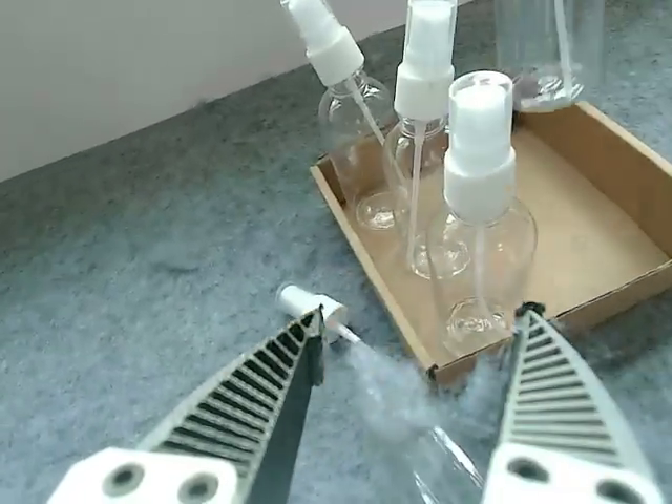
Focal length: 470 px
sensor-to-box floor near <588, 221> distance: 10.5 inches
depth gap the surface at <273, 133> vs the surface at <82, 389>: 4.0 inches
depth of the surface at <132, 143>: 16.9 inches
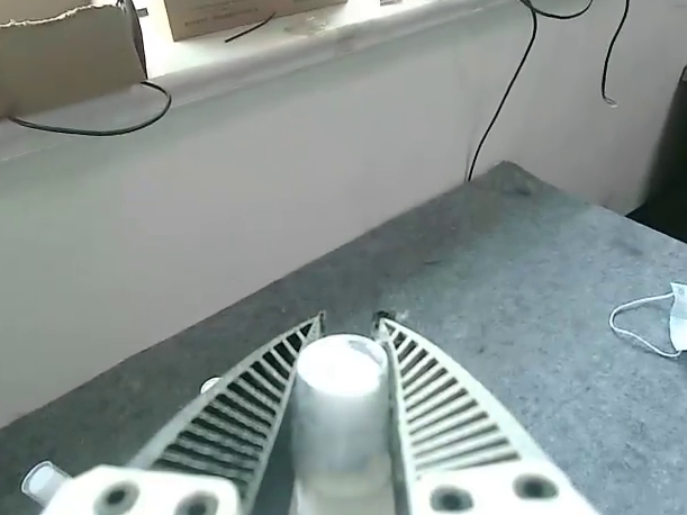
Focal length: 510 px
sensor-to-surface at <508, 366> distance: 18.5 inches
depth of the face mask near <663, 322>: 19.6 inches
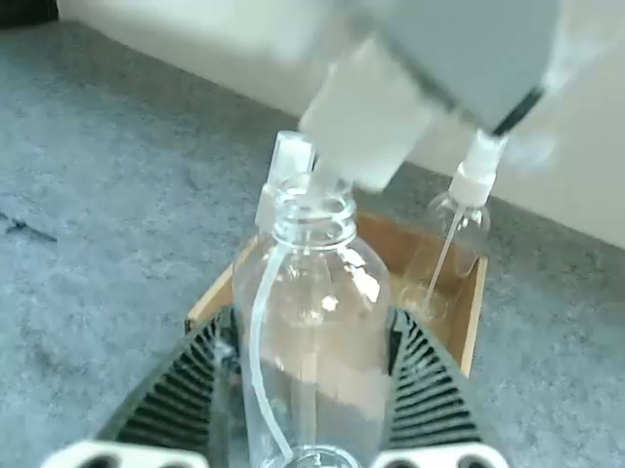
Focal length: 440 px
sensor-to-surface at <151, 448> distance: 3.1 inches
depth of the surface at <288, 324>: 4.4 inches
